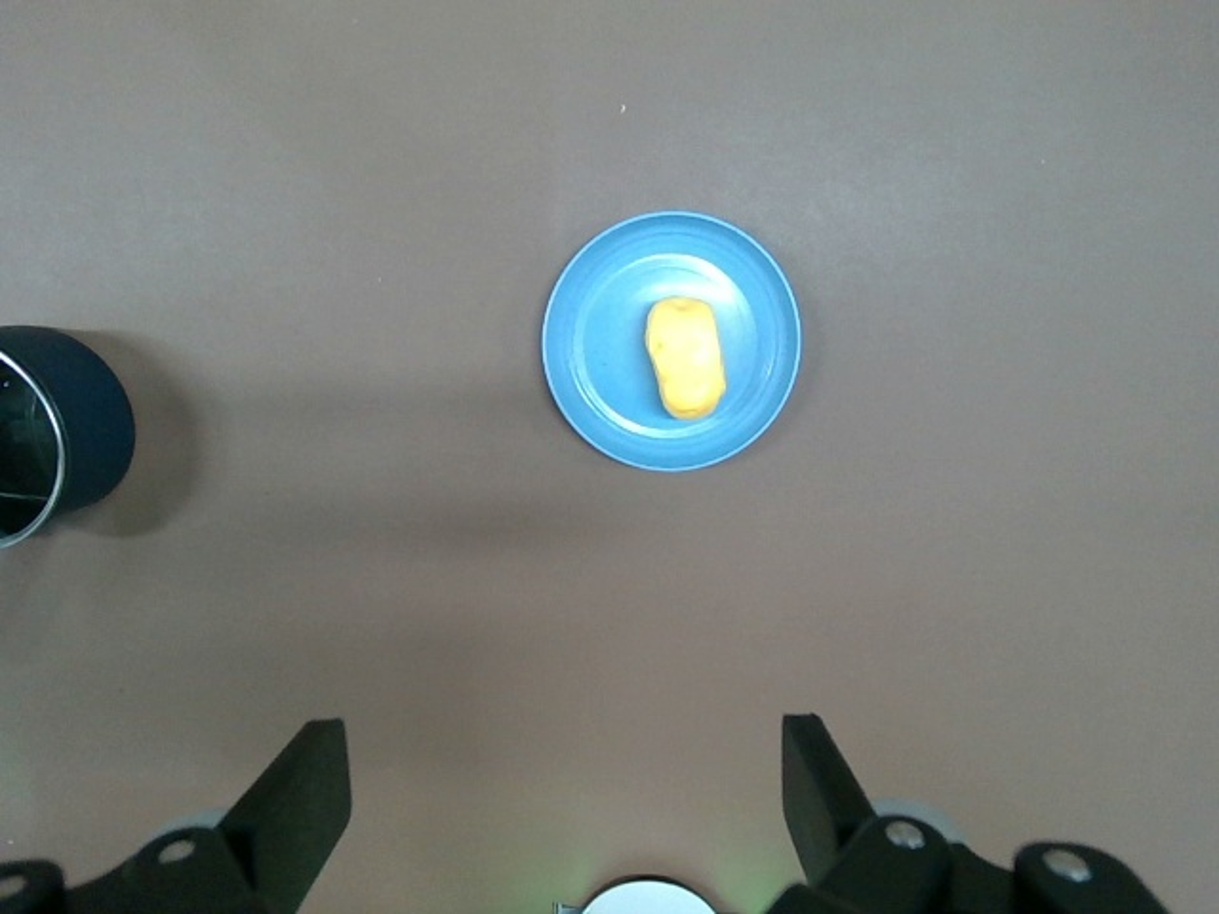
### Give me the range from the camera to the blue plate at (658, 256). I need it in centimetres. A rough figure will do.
57cm

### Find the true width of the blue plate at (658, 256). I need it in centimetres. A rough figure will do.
20cm

